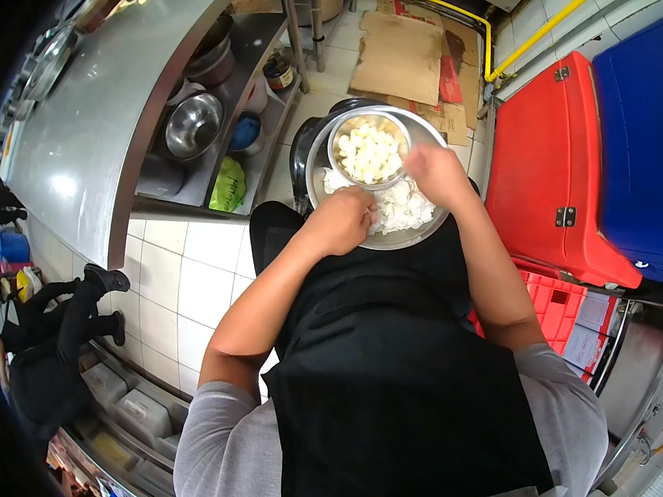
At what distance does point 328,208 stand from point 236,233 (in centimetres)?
80.8

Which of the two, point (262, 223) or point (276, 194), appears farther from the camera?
point (276, 194)

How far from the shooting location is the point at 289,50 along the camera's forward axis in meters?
0.71

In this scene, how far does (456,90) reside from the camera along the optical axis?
100.6 centimetres

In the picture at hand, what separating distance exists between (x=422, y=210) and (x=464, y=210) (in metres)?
0.15

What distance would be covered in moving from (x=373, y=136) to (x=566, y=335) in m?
0.90

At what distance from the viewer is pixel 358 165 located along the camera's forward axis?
0.52 meters

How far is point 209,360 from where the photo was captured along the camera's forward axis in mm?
330

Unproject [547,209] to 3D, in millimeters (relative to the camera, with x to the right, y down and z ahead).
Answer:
(543, -100, 471)

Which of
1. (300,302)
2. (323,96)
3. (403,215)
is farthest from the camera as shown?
(323,96)

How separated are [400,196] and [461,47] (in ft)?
4.11

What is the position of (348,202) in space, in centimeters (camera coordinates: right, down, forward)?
(2.7, -7.2, 39.4)

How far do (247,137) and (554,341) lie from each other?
1288 millimetres

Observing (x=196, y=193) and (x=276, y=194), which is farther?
(x=276, y=194)

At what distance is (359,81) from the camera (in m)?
1.01

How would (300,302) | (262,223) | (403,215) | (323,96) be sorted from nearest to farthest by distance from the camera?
(300,302) < (403,215) < (262,223) < (323,96)

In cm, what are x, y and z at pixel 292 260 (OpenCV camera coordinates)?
(-5.7, 1.8, 37.4)

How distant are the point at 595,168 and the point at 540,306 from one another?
0.43 meters

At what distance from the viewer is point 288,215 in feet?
2.45

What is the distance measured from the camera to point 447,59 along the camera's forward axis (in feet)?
3.23

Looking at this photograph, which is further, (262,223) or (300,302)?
(262,223)

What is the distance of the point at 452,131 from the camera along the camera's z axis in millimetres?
1015

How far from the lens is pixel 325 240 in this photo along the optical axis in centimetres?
37.8
